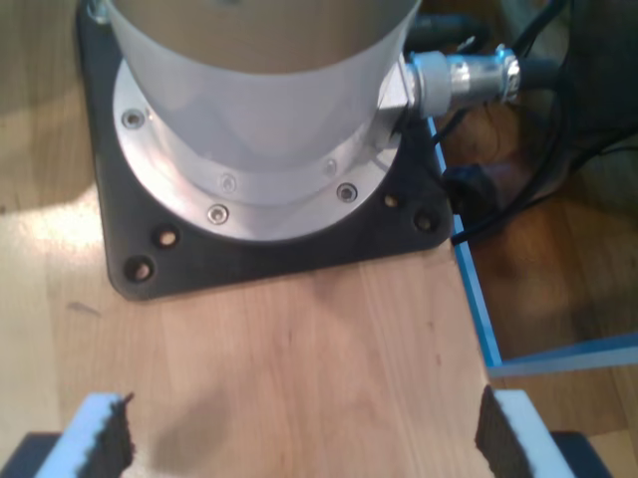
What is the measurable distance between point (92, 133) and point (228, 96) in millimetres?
120

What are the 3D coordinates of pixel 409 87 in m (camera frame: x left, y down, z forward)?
(-0.034, -0.060, 0.234)

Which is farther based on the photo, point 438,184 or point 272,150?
point 438,184

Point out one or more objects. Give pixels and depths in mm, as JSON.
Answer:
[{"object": "black plate", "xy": [289, 255], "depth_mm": 260}]

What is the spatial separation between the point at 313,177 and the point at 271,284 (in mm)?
50

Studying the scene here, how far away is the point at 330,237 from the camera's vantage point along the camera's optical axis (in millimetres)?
263

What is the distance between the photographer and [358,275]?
264mm

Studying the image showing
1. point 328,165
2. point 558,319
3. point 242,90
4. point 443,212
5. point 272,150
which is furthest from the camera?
point 558,319

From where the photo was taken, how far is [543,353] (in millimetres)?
1089

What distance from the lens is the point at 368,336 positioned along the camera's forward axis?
257 mm

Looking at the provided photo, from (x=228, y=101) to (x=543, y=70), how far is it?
152mm

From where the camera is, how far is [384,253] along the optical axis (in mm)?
264

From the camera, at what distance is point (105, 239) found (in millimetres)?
252

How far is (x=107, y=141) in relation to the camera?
0.858 ft

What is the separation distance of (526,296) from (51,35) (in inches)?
39.21

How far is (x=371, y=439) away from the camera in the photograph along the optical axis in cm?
24.7

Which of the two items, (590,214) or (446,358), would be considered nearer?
(446,358)

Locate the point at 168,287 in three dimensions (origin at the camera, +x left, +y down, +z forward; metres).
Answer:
(0.062, 0.018, 0.250)
